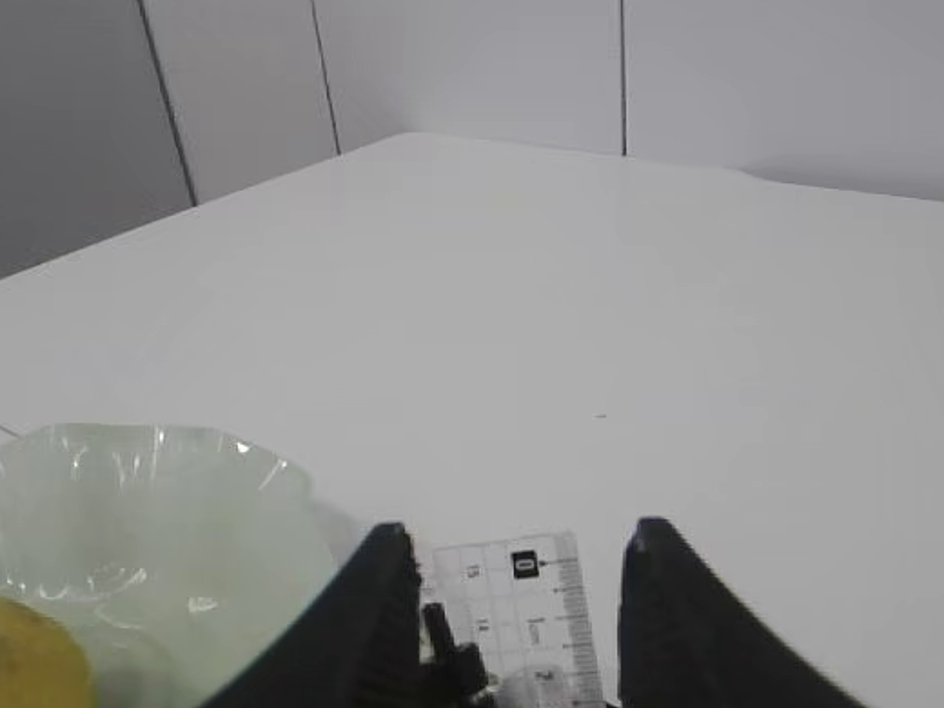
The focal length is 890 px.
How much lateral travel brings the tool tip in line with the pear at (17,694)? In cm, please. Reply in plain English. For the fingers to line up with the pear at (17,694), the hand should shift 14.4 centimeters to the left.
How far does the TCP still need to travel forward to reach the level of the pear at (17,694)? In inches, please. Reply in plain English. The gripper's remaining advance to be level with the pear at (17,694) is 4.0 inches.
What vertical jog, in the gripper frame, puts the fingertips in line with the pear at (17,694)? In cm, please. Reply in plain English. In the gripper frame, the vertical correction needed to align with the pear at (17,694) is 12.5 centimeters down.
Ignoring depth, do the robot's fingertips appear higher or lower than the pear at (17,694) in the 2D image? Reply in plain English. The robot's fingertips are higher in the 2D image.
